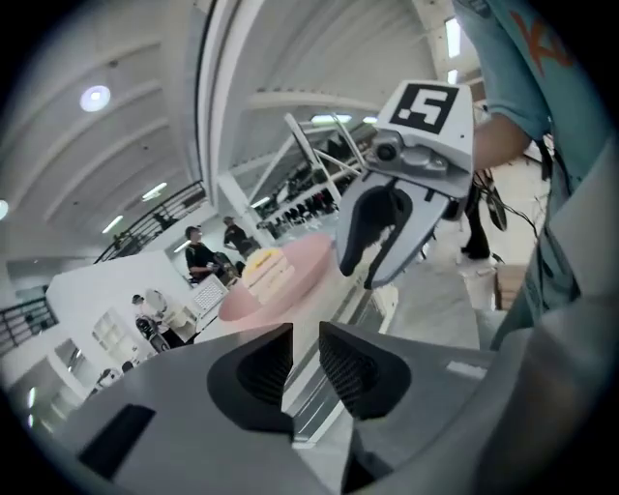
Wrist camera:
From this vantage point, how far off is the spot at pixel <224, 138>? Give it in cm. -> Roughly 152.1 cm.
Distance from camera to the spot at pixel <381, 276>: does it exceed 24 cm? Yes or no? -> No
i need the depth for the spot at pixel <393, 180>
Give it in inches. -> Approximately 4.7 in.
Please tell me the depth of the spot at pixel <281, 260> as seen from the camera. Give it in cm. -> Roughly 24.6 cm from the viewpoint.
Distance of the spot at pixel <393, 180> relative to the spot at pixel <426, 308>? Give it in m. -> They're about 0.381 m apart.
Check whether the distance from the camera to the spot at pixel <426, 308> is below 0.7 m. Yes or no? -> Yes
